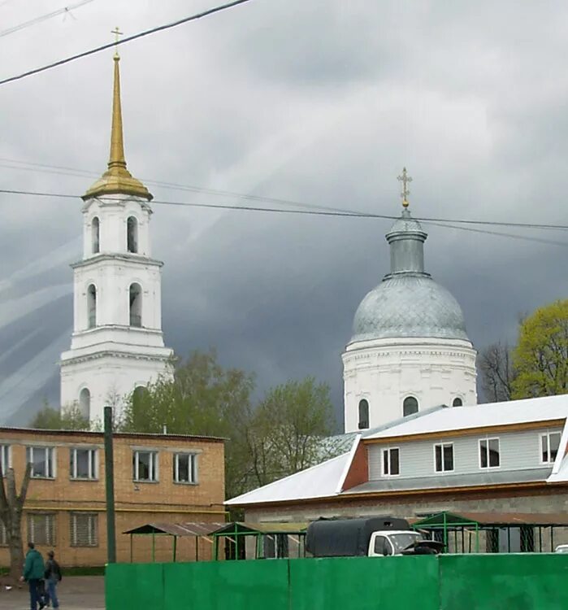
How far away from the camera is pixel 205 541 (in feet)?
212

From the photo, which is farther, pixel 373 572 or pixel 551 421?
pixel 551 421

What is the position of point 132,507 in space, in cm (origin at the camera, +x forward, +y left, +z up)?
(6394, 665, -892)

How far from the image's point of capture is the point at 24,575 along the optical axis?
35375 mm

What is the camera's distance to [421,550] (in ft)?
101

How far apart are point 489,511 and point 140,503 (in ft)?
65.7

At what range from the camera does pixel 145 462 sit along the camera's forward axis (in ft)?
214

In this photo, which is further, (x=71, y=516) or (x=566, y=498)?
(x=71, y=516)

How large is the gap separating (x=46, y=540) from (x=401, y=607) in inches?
1649

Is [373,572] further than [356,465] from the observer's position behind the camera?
No

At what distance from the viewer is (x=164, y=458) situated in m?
65.6

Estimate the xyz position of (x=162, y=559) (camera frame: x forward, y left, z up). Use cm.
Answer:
(6288, 527, -1099)

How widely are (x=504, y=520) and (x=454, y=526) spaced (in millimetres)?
1484

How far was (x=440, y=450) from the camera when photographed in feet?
181

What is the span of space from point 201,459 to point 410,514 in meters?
16.1

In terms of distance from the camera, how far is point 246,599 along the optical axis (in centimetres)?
2548

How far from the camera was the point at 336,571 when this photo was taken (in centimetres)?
2342

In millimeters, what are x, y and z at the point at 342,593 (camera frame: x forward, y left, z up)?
(23203, -934, -4600)

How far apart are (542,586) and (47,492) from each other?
4514cm

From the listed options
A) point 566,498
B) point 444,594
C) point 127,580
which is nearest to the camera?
point 444,594

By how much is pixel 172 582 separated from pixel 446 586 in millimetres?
8397

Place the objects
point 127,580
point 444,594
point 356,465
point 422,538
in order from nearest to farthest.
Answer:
point 444,594, point 127,580, point 422,538, point 356,465

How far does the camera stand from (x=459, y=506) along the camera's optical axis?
51.4 meters
